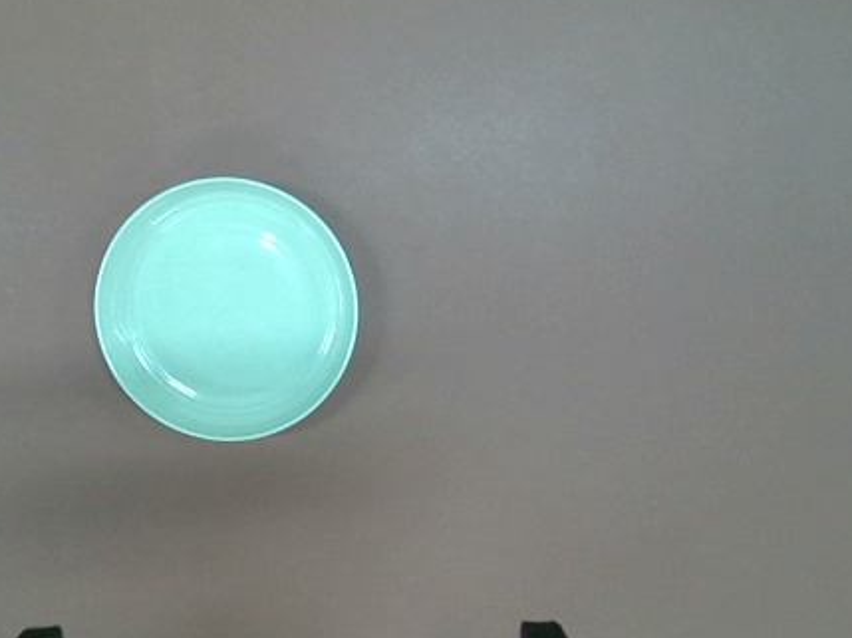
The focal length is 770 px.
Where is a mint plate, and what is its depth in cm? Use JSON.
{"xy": [225, 313], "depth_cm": 59.9}
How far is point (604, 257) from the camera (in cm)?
59.0
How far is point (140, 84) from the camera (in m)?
0.579
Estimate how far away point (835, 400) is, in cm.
60.2
